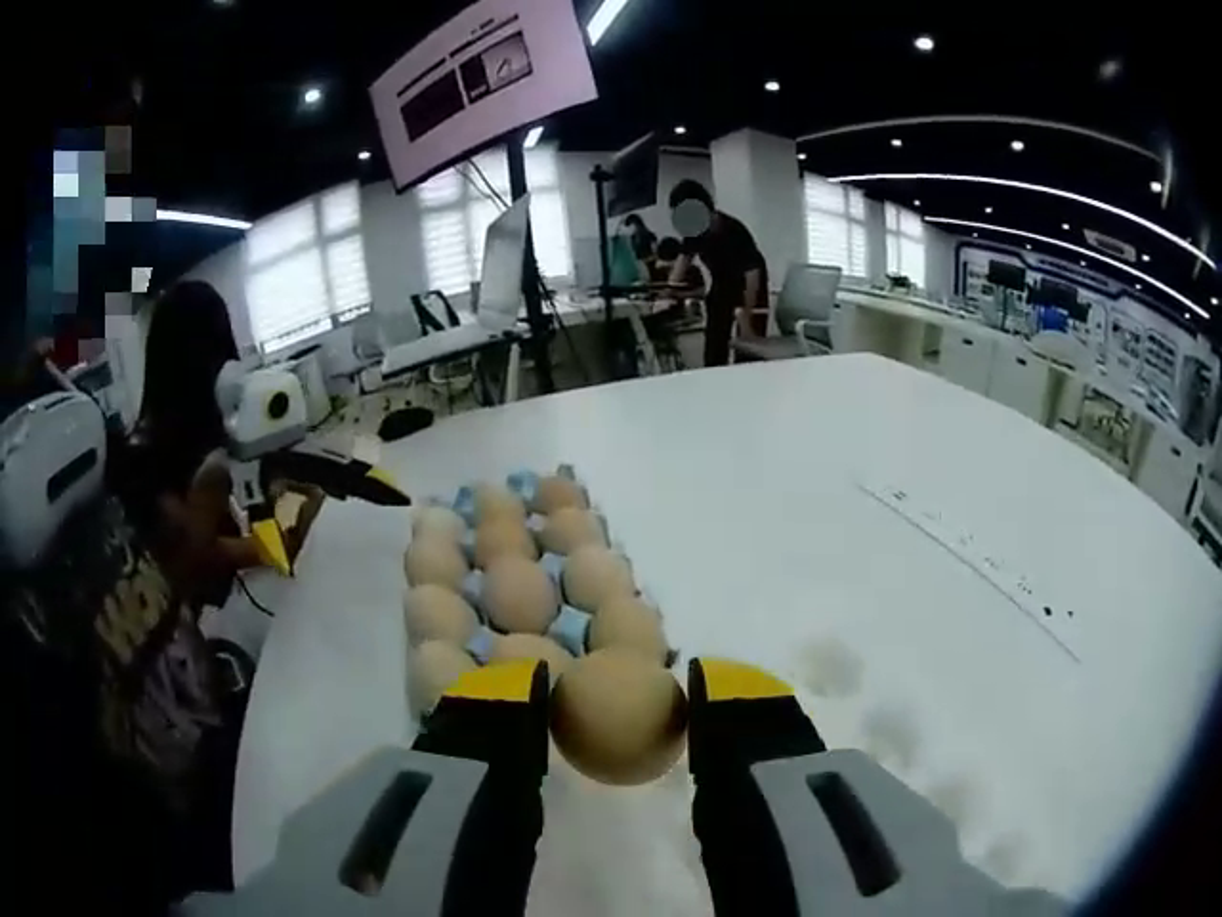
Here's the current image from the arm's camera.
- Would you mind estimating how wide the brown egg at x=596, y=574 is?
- roughly 4.0 centimetres
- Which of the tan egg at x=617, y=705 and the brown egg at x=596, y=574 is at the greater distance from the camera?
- the brown egg
